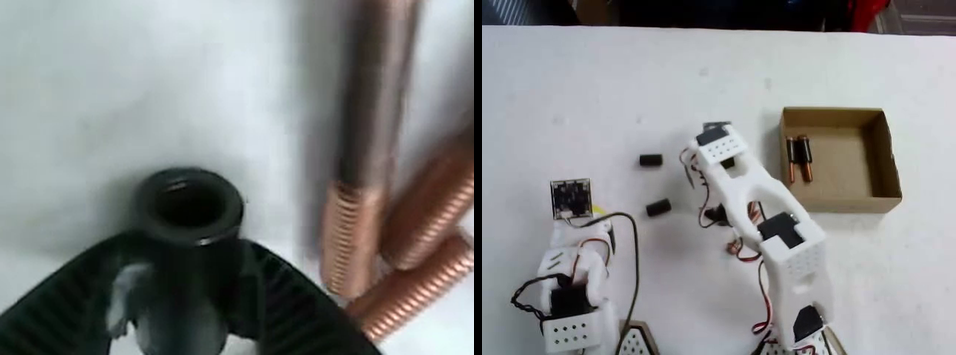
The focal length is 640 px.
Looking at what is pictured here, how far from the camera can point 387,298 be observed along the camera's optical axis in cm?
13.4

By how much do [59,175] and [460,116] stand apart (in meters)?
0.07

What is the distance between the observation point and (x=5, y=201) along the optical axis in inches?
4.50

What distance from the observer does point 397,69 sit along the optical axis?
0.10 meters

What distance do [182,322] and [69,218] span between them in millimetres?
29

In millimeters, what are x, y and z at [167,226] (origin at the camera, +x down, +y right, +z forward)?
(9, -12, 111)

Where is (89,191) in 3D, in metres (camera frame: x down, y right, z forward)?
(0.002, -0.027, 0.116)

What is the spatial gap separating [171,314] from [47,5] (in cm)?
5.9

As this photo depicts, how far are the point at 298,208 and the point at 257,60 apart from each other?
34mm

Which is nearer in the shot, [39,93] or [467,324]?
[39,93]

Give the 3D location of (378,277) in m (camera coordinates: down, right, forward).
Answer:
(0.021, 0.029, 0.136)

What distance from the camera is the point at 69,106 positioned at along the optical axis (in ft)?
0.34

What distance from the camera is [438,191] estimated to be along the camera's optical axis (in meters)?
0.12

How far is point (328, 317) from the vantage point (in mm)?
109

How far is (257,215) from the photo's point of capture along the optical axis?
12.7 centimetres

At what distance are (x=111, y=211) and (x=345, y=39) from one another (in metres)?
0.05

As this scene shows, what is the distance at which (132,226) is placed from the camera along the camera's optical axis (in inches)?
4.72

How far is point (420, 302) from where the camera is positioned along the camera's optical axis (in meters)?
0.13

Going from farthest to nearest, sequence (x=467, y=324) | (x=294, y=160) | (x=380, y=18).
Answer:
(x=467, y=324)
(x=294, y=160)
(x=380, y=18)

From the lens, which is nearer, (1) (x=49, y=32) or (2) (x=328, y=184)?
(1) (x=49, y=32)

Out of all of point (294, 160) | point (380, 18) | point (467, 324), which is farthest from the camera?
point (467, 324)
